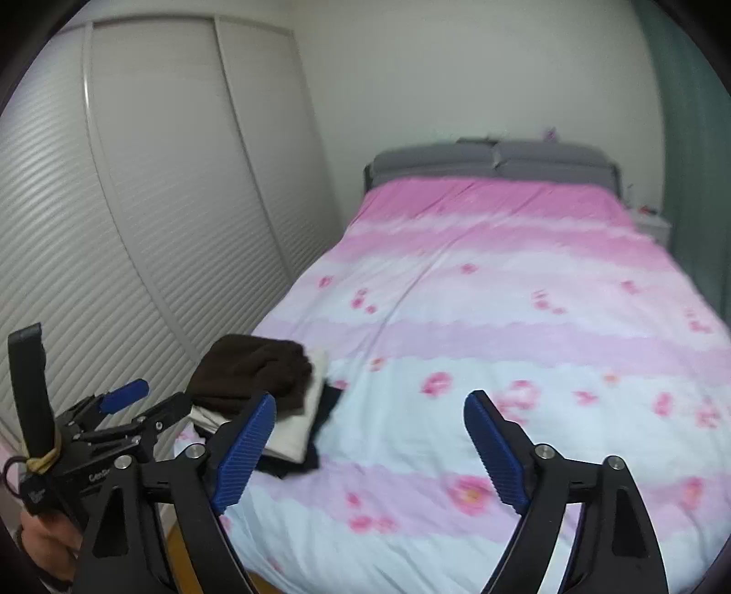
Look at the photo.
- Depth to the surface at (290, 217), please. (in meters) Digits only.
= 1.793
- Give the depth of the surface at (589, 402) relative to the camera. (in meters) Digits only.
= 0.445
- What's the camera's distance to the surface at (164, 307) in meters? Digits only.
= 0.981
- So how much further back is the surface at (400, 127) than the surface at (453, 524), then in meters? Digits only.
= 1.417
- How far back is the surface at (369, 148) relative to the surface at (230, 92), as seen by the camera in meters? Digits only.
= 0.883
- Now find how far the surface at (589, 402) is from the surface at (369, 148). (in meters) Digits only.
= 2.202
